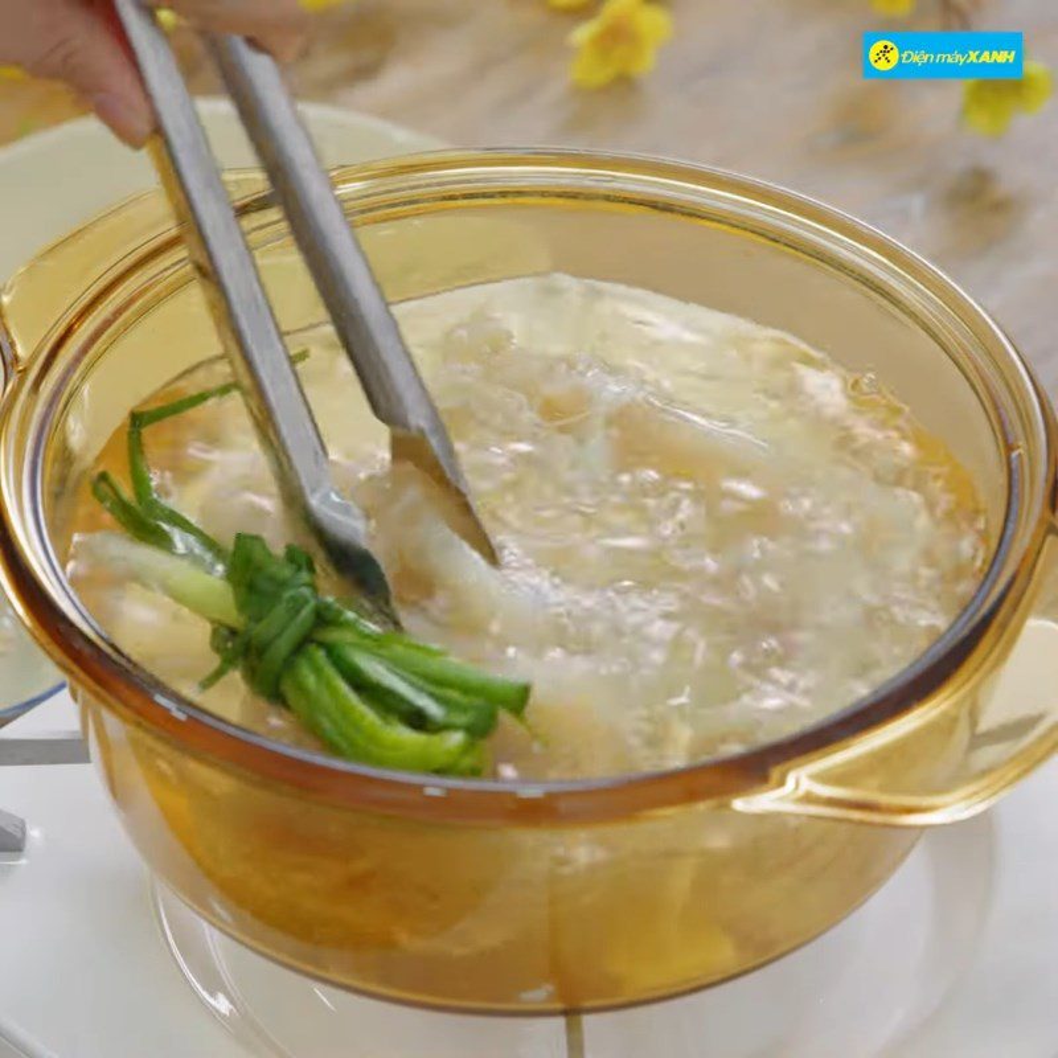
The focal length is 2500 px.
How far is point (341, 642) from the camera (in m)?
0.489
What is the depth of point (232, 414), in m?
0.576
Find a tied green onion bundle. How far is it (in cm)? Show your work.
Pixel: (307, 634)
Endpoints: (97, 475), (482, 769)
Size in pixels = sqrt((482 - 97)^2 + (769 - 475)^2) = 484 px
Real size ≈ 9.5 cm
Depth = focal length * real size / size in pixels = 2500 * 9.5 / 484 = 49.1 cm
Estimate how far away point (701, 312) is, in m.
0.611
